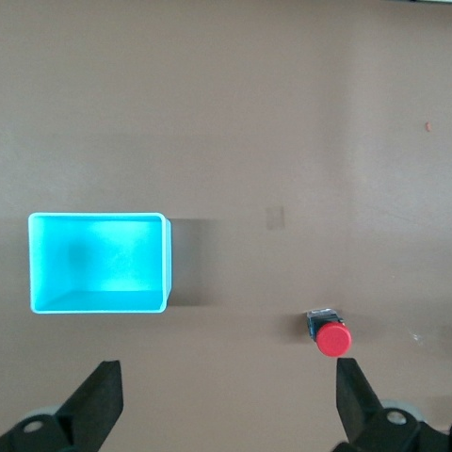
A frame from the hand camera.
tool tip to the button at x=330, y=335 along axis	231mm
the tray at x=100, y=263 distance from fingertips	345mm
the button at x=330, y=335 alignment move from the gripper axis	right 94mm, down 75mm
